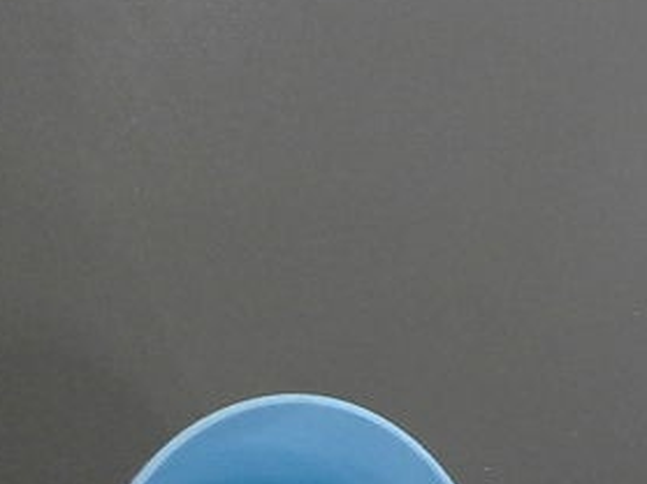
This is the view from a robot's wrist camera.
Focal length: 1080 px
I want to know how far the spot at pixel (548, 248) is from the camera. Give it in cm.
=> 33.8 cm
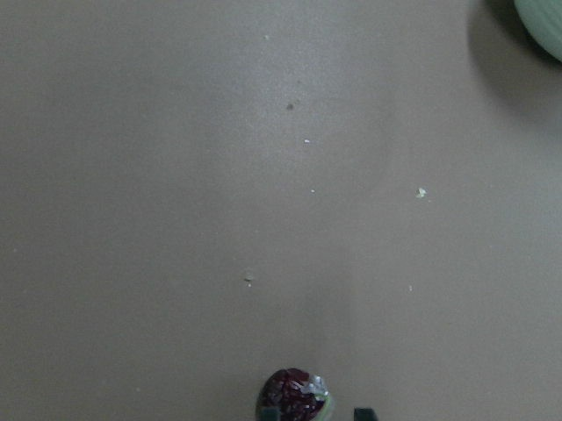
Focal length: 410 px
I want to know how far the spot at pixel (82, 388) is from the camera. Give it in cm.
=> 16.9 cm
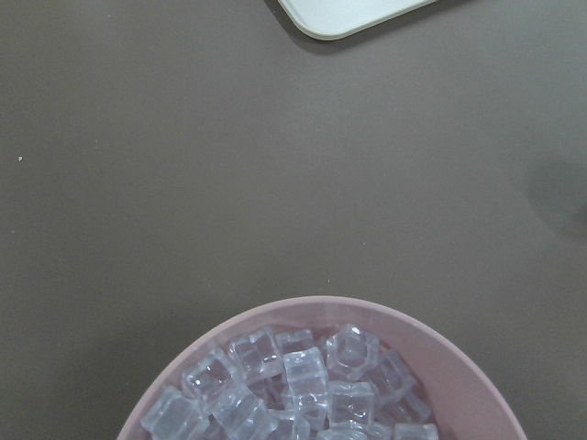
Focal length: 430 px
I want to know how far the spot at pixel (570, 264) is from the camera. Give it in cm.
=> 34.3 cm
